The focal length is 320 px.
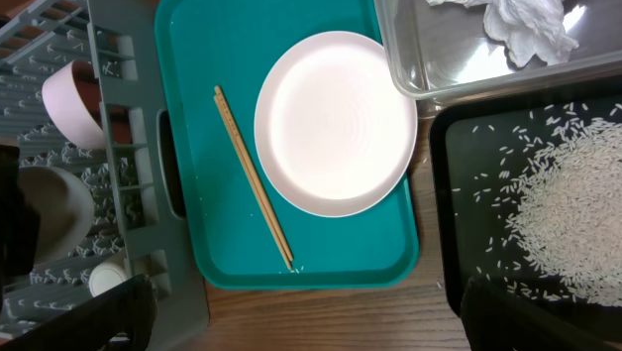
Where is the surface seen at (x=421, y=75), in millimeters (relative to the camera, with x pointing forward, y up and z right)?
(304, 94, 104)

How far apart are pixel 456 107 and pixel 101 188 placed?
53.9 centimetres

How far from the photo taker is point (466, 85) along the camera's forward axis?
0.836 feet

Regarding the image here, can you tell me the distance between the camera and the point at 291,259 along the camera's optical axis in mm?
389

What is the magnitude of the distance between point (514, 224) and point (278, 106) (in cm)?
26.6

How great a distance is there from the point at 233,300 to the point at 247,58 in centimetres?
32.1

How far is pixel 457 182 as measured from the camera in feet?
0.981

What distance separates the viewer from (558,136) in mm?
262

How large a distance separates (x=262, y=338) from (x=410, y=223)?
256 mm

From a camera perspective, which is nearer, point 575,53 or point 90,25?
point 575,53

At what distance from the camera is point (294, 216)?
0.383 metres

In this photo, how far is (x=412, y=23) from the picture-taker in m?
0.303

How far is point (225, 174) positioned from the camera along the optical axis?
0.426 m

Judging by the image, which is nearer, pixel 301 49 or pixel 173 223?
pixel 301 49

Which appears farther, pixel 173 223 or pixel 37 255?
pixel 173 223

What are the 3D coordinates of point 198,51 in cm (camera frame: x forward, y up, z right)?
(43.0, 16.8, -15.1)

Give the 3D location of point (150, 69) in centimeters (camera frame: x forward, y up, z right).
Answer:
(43.2, 14.3, -21.9)

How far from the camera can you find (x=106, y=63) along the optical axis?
1.268 feet

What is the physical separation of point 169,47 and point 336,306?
1.346 ft

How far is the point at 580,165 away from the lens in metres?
0.255

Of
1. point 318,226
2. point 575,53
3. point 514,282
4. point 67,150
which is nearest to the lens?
point 575,53

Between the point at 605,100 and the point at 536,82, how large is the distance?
57 mm

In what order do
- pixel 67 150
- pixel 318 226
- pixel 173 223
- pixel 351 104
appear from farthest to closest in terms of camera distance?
pixel 67 150
pixel 173 223
pixel 318 226
pixel 351 104
